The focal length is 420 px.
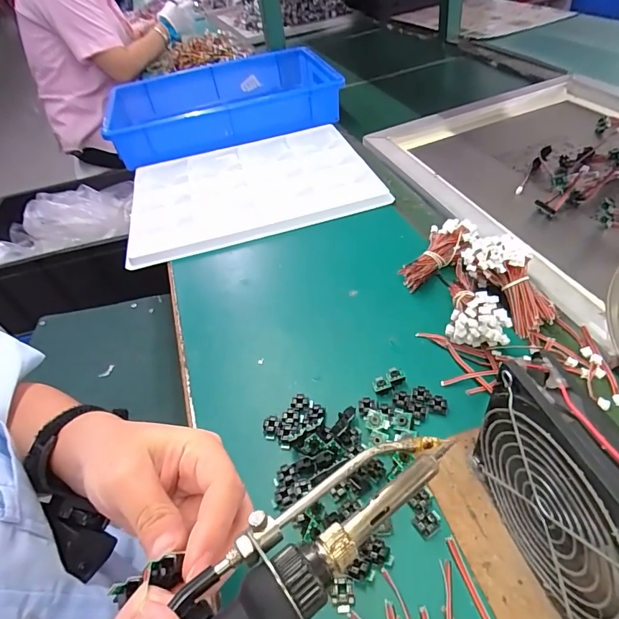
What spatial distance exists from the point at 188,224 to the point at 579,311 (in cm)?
48.8

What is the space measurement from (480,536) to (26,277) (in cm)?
111.8

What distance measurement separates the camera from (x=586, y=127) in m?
0.66

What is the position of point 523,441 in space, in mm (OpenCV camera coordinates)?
(116, 72, 225)

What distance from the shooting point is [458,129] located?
2.352ft

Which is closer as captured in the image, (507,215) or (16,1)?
(507,215)

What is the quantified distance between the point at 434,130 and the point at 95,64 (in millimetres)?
1026

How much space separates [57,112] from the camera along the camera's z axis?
1279 millimetres

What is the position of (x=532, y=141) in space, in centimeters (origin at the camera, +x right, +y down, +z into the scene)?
(35.4, -26.7, 66.0)

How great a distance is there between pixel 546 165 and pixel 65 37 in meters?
1.25

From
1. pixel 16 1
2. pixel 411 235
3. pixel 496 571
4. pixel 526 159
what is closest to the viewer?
pixel 496 571

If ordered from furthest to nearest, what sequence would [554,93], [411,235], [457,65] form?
[457,65] > [554,93] > [411,235]

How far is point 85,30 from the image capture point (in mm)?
1118

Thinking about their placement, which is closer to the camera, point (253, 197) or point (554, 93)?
point (253, 197)

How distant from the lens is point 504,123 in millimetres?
712

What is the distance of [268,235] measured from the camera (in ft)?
1.81

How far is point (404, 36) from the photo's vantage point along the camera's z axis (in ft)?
4.02

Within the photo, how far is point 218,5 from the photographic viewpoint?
5.729 ft

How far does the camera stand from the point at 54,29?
1125 mm

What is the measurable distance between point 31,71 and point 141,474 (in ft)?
4.74

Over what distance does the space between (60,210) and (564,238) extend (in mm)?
1151

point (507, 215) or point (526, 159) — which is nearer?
point (507, 215)

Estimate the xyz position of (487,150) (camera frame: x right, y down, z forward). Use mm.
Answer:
(281, -251, 658)
